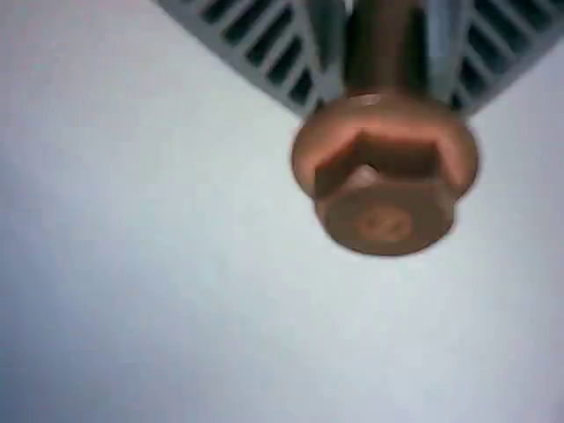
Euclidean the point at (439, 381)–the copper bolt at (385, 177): 24.5 cm.
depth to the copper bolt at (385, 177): 6.4 cm.
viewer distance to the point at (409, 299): 26.1 cm.
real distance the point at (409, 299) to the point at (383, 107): 21.8 cm.
